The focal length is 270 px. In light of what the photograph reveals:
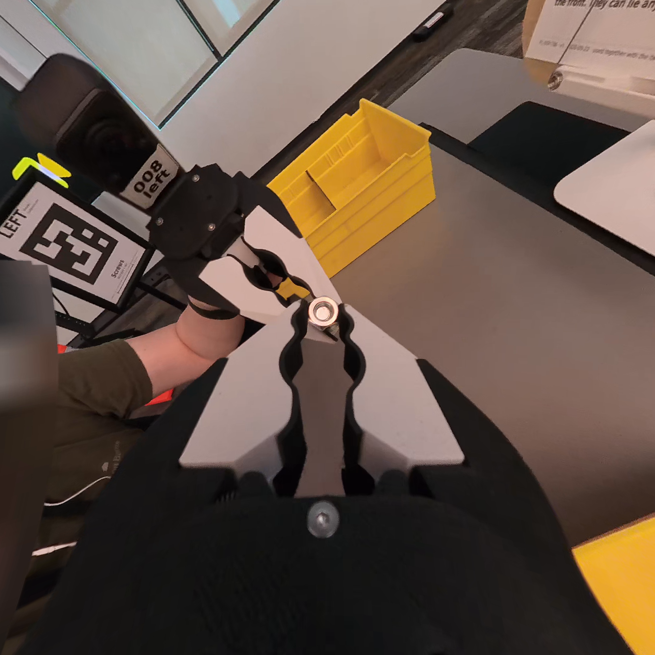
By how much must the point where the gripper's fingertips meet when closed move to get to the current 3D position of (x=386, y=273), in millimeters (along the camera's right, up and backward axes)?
(90, 68, -258)

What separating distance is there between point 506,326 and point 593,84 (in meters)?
0.200

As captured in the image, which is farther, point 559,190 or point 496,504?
point 559,190

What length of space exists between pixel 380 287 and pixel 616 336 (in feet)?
0.821

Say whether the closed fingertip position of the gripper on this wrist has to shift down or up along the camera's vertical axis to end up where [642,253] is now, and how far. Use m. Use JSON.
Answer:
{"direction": "up", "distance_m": 0.057}

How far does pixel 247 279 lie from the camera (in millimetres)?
181

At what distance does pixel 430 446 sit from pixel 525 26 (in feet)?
1.263

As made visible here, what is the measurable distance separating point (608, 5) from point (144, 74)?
285.1 cm

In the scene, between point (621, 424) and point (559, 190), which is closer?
point (621, 424)

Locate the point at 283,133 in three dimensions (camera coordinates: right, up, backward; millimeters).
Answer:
(-390, 1725, -2444)

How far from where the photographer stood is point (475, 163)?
41.2 cm

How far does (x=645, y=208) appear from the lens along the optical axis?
27.2 cm

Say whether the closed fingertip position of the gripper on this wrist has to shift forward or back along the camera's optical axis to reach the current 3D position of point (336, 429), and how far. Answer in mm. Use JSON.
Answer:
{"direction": "forward", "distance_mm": 193}

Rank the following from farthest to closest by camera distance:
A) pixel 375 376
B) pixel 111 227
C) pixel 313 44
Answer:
pixel 313 44, pixel 111 227, pixel 375 376

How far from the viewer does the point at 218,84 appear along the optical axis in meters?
2.093

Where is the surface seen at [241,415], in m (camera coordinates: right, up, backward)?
(-0.023, -0.024, -0.075)

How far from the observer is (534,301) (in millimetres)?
292

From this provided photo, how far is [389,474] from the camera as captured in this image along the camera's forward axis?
0.198 ft

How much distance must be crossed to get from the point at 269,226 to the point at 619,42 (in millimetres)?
272

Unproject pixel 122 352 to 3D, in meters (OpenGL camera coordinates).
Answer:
(-0.293, -0.035, -0.394)

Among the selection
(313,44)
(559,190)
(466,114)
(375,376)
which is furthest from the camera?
(313,44)

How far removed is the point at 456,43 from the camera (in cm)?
191.1

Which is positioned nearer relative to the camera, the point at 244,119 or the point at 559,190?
the point at 559,190

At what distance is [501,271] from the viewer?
324 millimetres

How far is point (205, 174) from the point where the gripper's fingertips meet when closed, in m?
0.135

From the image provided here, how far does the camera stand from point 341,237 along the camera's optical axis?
0.408 metres

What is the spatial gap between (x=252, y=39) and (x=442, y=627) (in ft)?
9.591
